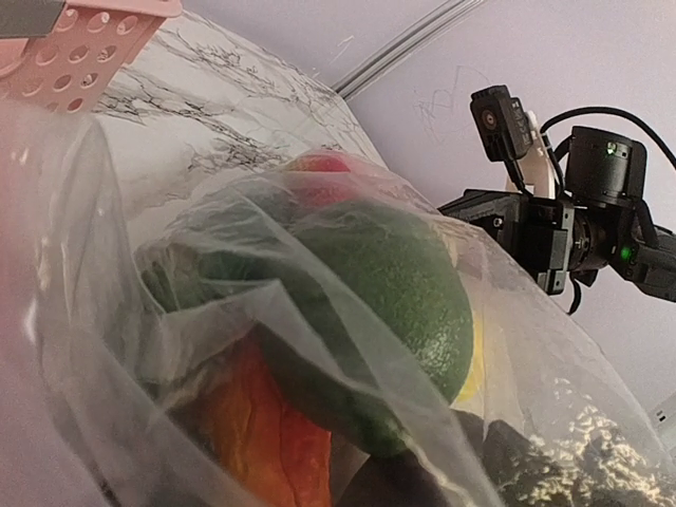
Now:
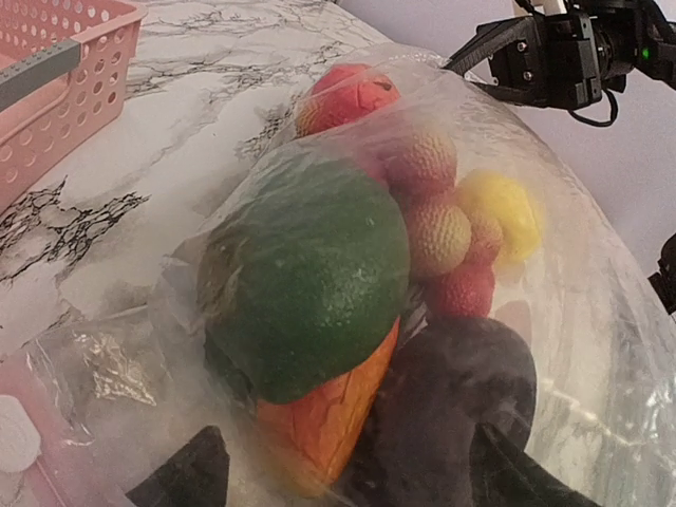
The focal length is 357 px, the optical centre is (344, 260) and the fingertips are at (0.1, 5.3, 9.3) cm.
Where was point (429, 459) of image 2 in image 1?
out of view
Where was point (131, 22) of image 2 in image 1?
[152, 14]
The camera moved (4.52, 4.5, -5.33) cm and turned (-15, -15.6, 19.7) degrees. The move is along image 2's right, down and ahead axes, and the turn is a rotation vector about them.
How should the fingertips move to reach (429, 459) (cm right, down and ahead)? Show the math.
Same point in image 1: out of view, so can't triangulate
Estimated depth ≈ 12.1 cm
Right of the camera ≈ 3.3 cm
Down from the camera ≈ 7.7 cm
Offset = (right, down, depth) − fingertips = (3.3, 7.7, 12.1) − (0.1, 5.3, 9.3) = (3.2, 2.4, 2.8) cm
Between the fingers? no
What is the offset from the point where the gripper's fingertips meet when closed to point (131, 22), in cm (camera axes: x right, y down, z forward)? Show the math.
Same point in image 1: (152, 14)
Lens distortion: too large to triangulate
Estimated depth ≈ 14.4 cm
Right of the camera ≈ -11.9 cm
Down from the camera ≈ -13.3 cm
Offset = (right, down, depth) − fingertips = (-11.9, -13.3, 14.4) − (0.1, 5.3, 9.3) = (-12.0, -18.6, 5.1) cm
Between the fingers? no
